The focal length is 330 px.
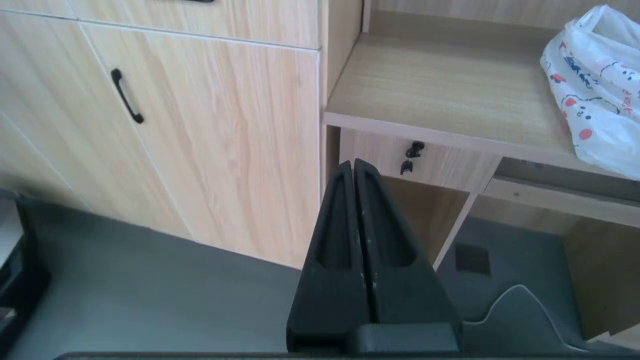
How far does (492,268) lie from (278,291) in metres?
0.679

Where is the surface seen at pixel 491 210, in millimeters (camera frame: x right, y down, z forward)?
(569, 64, 1117)

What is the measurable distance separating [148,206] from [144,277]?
0.861ft

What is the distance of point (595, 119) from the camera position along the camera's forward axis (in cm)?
49.2

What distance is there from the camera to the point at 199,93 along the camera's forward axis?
0.567m

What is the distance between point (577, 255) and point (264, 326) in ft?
3.170

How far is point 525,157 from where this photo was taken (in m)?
0.528

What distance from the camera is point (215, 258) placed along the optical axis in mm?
1103

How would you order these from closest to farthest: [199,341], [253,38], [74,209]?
1. [253,38]
2. [199,341]
3. [74,209]

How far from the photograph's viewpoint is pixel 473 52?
2.232 feet

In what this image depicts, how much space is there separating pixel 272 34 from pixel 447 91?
0.327 m

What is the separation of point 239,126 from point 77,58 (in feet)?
0.929

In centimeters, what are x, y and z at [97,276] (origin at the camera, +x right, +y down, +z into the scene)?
(-69.4, 26.5, 105.5)

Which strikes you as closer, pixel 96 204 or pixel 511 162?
pixel 511 162

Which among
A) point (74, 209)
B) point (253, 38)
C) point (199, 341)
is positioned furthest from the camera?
point (74, 209)

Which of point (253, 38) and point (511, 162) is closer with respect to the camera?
point (253, 38)

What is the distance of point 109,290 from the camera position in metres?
1.032

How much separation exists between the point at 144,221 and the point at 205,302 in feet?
1.023

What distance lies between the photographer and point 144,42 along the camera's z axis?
0.510 meters

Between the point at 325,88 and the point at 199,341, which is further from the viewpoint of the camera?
the point at 199,341

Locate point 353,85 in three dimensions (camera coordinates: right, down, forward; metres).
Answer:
(0.060, -0.188, 0.599)

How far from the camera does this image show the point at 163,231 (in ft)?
3.488

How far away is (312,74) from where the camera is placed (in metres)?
0.495
